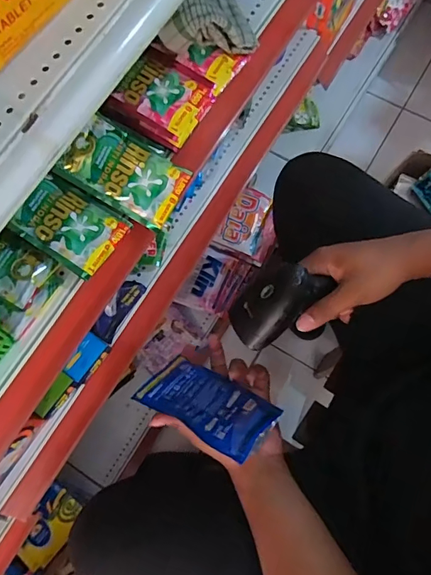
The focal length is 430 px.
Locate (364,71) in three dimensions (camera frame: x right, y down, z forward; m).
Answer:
(0.397, -0.576, 1.150)

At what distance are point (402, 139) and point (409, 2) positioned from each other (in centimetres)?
34.4

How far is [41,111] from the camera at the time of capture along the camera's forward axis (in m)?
0.28

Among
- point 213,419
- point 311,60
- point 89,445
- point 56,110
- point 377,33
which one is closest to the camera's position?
point 56,110

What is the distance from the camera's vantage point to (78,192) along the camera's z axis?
434mm

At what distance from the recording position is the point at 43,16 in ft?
0.96

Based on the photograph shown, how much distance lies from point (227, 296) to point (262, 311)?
54.3 centimetres

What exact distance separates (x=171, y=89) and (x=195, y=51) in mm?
55

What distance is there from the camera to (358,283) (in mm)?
434

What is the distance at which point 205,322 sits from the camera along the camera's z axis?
0.98 meters

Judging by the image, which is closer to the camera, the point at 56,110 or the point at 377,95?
the point at 56,110

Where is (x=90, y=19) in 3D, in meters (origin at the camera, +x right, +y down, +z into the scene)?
(-0.086, -0.184, 0.300)

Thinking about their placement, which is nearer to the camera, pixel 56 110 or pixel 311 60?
pixel 56 110

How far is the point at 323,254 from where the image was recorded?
1.480 ft

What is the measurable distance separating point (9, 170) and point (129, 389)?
733 millimetres

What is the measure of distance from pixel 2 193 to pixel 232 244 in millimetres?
728

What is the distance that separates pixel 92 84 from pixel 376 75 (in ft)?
3.82

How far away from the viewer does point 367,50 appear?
1161 millimetres

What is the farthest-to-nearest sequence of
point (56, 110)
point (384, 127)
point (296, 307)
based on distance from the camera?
point (384, 127)
point (296, 307)
point (56, 110)

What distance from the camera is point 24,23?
28.3cm

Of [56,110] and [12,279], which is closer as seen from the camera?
[56,110]

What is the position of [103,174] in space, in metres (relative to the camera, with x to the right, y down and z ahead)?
(-0.112, -0.114, 0.435)

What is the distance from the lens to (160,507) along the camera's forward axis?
0.60 m
